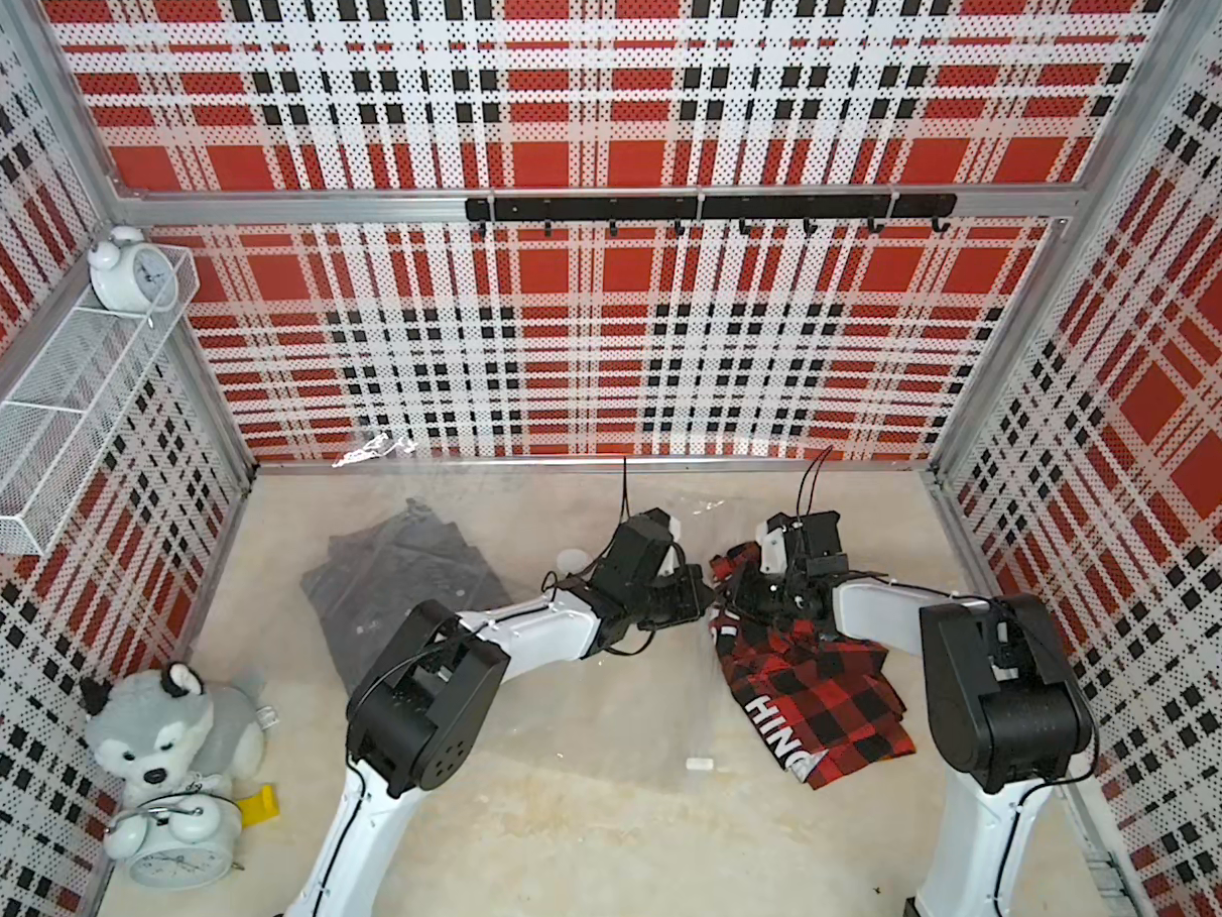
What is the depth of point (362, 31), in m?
0.786
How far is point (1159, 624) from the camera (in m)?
0.834
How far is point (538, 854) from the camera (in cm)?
84.6
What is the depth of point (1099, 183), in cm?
88.3
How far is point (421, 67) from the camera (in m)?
0.812
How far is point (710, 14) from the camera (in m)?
0.777
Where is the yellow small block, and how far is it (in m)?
(262, 807), 0.850 m
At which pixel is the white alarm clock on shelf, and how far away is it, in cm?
(127, 273), 81.0 cm
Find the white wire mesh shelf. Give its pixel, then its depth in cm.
(12, 490), 69.4 cm
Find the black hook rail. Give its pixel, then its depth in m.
(808, 209), 0.893 m
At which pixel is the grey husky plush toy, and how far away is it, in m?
(165, 730), 0.739 m
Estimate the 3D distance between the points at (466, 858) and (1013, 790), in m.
0.566
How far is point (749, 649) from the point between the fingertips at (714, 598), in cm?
8.2
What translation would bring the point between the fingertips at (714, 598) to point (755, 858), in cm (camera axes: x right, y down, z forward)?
2.0, 28.5, -13.7
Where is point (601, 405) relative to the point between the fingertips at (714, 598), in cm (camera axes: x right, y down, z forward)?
-13.9, -29.9, 23.7
